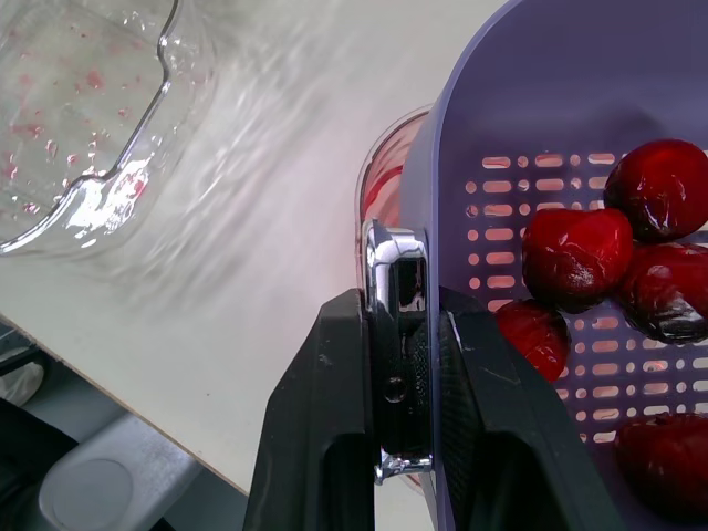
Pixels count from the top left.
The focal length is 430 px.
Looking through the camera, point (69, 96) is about 23.6 centimetres away.
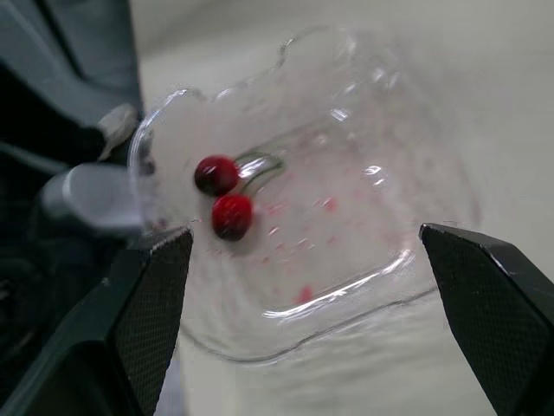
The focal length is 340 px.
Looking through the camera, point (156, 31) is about 30.6 centimetres away.
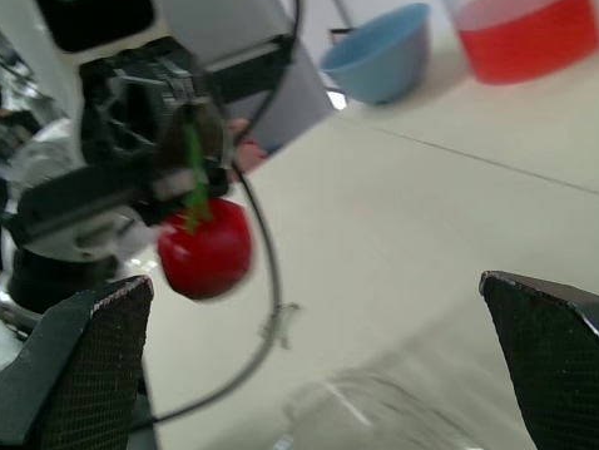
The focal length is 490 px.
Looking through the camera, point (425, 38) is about 65.2 centimetres away.
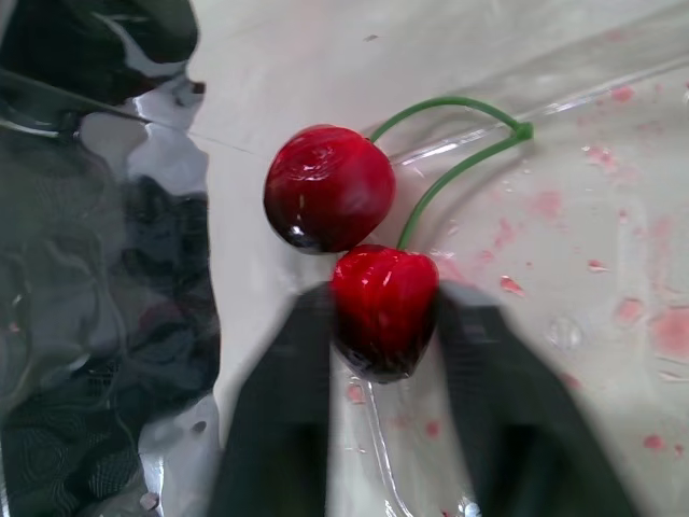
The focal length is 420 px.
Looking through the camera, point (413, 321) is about 9.1 centimetres away.
